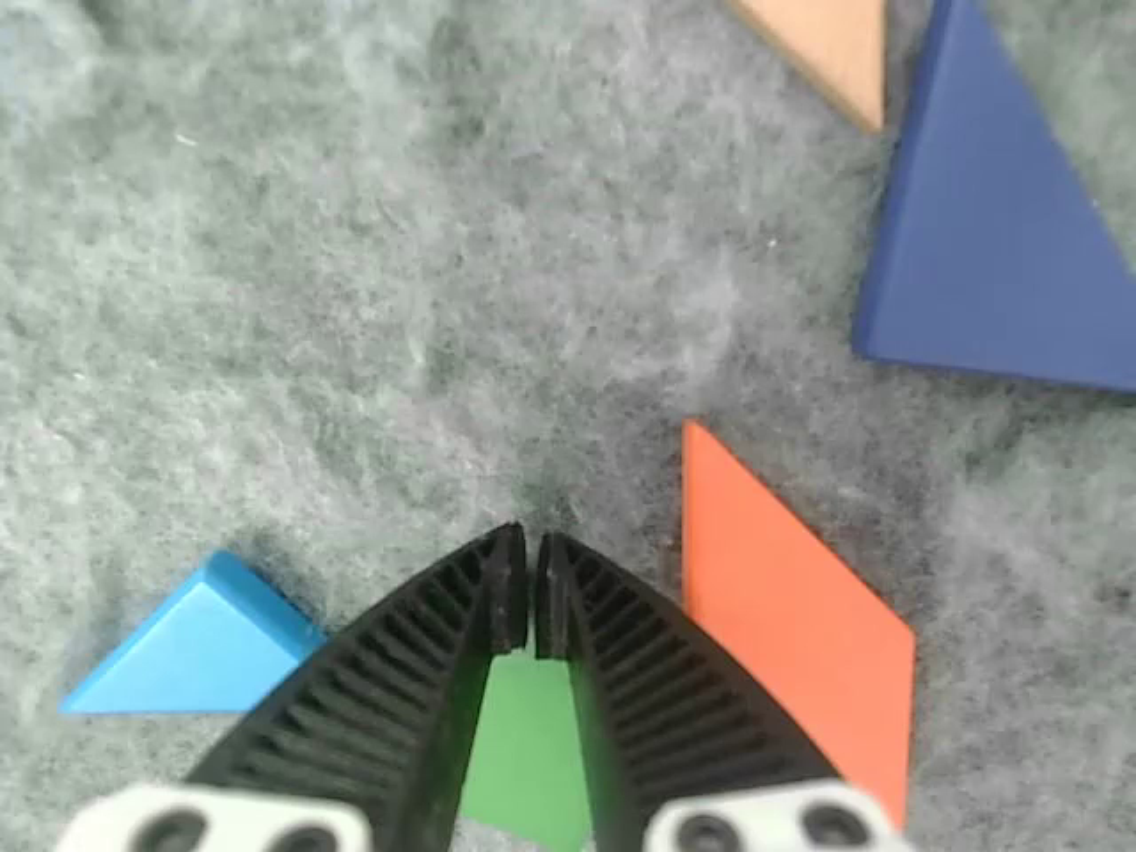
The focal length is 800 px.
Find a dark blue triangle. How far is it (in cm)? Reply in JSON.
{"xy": [1003, 249], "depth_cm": 10.8}
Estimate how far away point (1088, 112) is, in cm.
10.9
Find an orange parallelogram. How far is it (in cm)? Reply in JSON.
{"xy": [790, 622], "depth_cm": 11.9}
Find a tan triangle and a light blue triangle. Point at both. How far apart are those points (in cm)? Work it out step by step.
Tan triangle: at (826, 43), depth ≈ 10.0 cm
Light blue triangle: at (187, 645), depth ≈ 12.1 cm
Difference across the image ≈ 12.1 cm
Depth difference = 12.1 − 10.0 = 2.1 cm
Straight-line distance = √(difference across the image² + depth difference²) = √(12.1² + 2.1²) = 12.3 cm
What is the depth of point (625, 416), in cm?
12.1
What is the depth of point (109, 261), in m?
0.116
